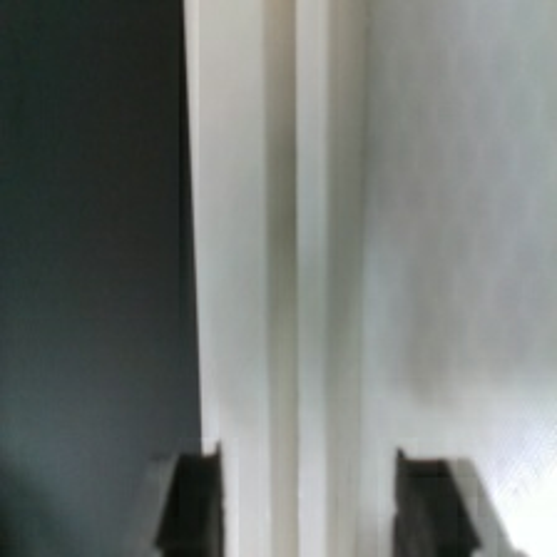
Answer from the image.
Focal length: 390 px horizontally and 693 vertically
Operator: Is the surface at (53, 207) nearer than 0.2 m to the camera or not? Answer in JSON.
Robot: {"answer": true}
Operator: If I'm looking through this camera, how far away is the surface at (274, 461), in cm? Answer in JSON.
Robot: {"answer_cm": 9.3}
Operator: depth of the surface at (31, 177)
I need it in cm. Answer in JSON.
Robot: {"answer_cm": 17.0}
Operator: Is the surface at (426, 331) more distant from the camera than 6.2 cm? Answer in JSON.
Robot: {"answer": true}
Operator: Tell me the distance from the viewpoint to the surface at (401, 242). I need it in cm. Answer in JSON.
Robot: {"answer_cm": 9.9}
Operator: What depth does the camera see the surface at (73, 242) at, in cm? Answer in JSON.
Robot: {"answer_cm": 16.2}
